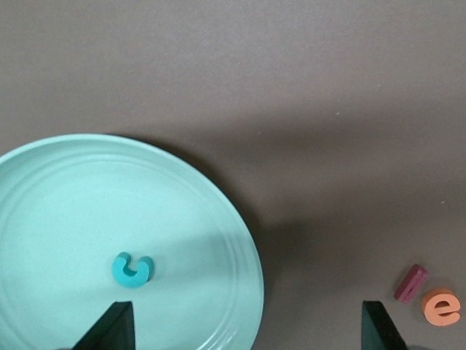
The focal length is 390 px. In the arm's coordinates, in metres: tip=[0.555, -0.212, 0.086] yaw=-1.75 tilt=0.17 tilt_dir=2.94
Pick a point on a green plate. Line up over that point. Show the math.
Green plate: pixel (46, 218)
Going straight down, the gripper lands at: (256, 242)
Error right in the image ≈ -0.136 m
Error up in the image ≈ 0.008 m
Image right, in the arm's axes = (cos(yaw), sin(yaw)) = (cos(-1.75), sin(-1.75)) = (-0.178, -0.984)
Image up, in the arm's axes = (-sin(yaw), cos(yaw)) = (0.984, -0.178)
Move = error right · image right + error up · image up = -0.136 · (-0.178, -0.984) + 0.008 · (0.984, -0.178) = (0.032, 0.132) m
Goal = tip + move = (0.555, -0.212) + (0.032, 0.132) = (0.587, -0.080) m
Length of the move = √(0.032² + 0.132²) = 0.136 m
Lined up before moving (within 0.02 m)? 0.136 ≥ 0.02, so no
